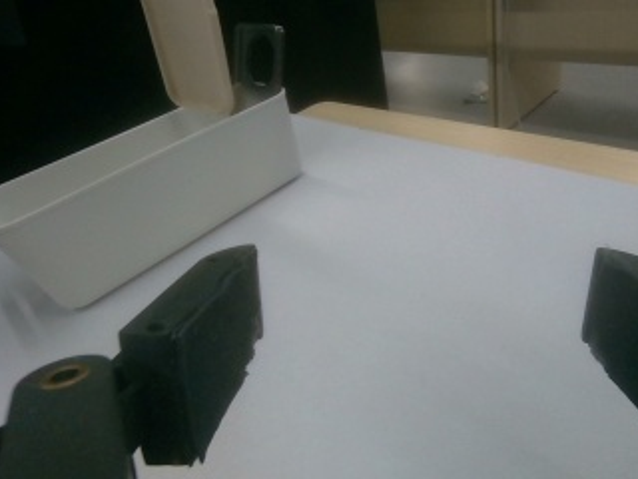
How long is the white bin in reality? I need it in cm.
Answer:
26 centimetres.
Estimate the distance between the camera and the white bin. I need it in cm.
Answer:
35 centimetres.
